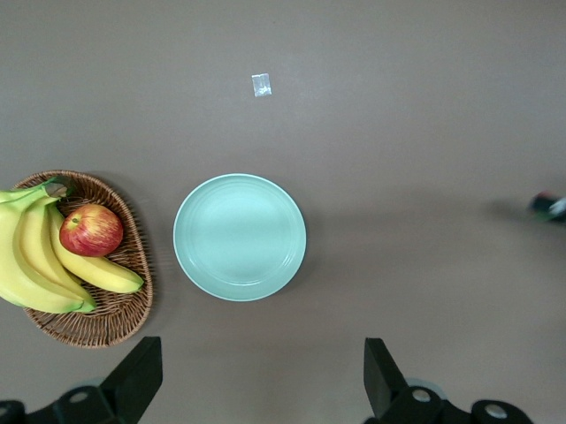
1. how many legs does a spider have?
A spider has eight legs.
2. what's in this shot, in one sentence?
A wicker basket holding bananas and an apple sits beside a light teal plate on a grey surface, with black gripper parts along the bottom edge.
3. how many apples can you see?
One
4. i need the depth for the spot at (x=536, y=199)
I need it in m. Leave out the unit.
0.514
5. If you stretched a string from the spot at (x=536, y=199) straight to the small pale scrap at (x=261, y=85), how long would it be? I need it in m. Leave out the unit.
0.445
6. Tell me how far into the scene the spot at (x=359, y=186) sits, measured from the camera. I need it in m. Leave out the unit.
0.517
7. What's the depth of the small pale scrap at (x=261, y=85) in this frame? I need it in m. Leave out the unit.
0.487
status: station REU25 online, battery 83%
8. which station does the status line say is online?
The station online is REU25.
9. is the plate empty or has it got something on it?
Empty
